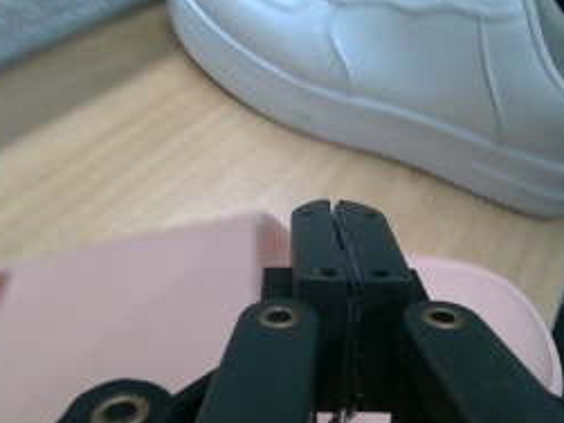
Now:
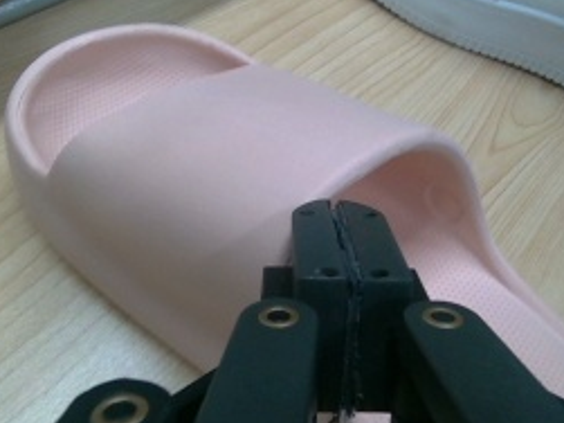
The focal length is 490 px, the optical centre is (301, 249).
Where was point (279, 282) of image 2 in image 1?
on the gripper
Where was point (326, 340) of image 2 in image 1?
on the gripper
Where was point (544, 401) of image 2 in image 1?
on the gripper
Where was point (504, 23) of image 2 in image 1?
[362, 118]
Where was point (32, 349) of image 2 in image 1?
out of view
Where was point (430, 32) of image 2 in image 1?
[293, 127]
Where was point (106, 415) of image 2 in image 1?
on the gripper
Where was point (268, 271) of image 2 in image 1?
on the gripper
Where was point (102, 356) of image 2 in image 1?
out of view
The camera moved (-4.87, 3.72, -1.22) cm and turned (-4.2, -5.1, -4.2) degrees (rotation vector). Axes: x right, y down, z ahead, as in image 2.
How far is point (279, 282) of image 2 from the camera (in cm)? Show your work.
Match in image 1: it moves with the camera, so can't triangulate
Depth ≈ 9.3 cm
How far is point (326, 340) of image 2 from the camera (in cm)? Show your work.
Match in image 1: it moves with the camera, so can't triangulate
Depth ≈ 8.4 cm
